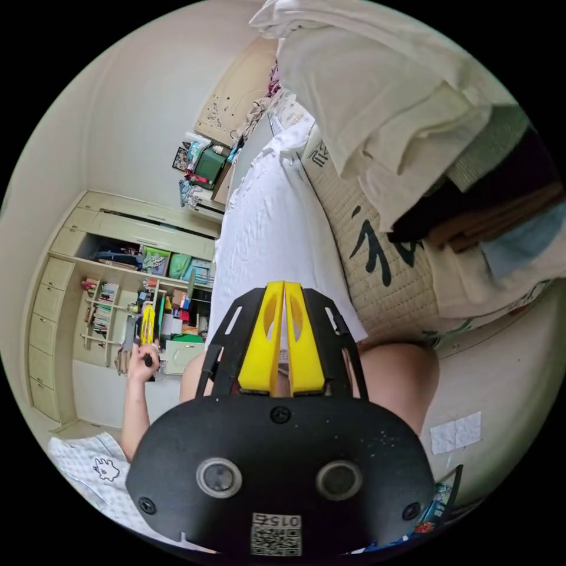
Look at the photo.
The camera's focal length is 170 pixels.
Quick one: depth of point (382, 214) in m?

0.13 m

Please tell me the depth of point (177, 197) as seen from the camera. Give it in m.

2.43 m

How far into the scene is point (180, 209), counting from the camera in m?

2.64 m

